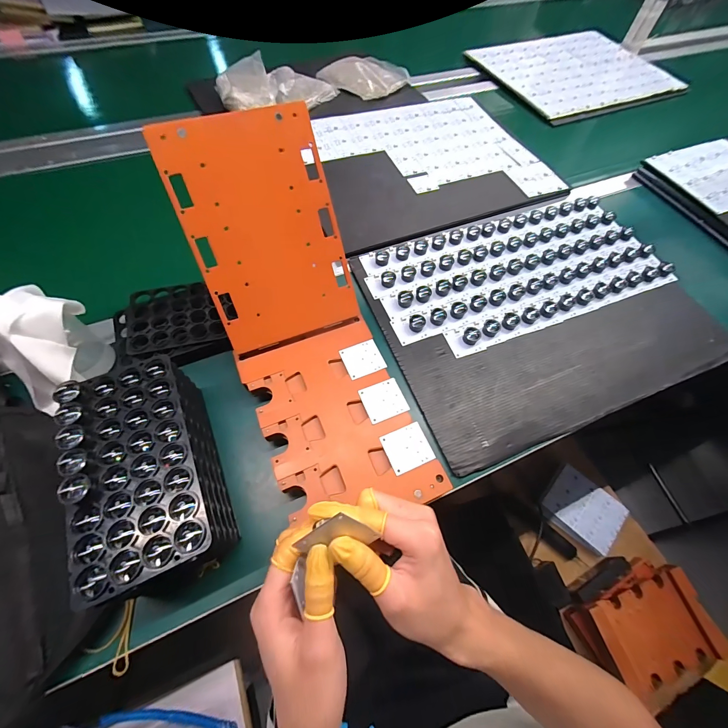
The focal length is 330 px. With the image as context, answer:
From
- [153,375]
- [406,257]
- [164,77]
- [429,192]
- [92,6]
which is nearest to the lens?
[153,375]

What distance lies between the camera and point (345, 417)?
1.217ft

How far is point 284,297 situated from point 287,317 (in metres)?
0.025

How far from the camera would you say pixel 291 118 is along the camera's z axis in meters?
0.339

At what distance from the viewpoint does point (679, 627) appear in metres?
0.695

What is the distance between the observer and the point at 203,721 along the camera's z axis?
0.351m

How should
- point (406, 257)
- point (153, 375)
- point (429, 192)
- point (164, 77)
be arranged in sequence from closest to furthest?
point (153, 375)
point (406, 257)
point (429, 192)
point (164, 77)

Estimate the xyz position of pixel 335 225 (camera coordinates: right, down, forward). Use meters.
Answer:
(-0.033, -0.162, 0.380)

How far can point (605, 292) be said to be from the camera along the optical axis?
0.492m

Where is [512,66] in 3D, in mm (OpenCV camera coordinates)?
(389, -779, 855)

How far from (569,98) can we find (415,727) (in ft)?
3.995

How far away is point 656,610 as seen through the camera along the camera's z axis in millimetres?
703

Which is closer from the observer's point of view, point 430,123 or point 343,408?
point 343,408

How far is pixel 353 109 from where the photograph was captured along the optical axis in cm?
73.3

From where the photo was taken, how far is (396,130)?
681 mm

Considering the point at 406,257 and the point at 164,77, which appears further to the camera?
the point at 164,77

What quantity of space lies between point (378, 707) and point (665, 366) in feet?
1.924

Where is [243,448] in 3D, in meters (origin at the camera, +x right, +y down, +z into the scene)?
(-0.143, 0.100, 0.386)

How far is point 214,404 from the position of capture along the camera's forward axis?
0.403 meters

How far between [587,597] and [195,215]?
1072 mm

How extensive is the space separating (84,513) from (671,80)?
1444mm

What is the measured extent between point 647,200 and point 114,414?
0.942 m

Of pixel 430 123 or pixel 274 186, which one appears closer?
pixel 274 186
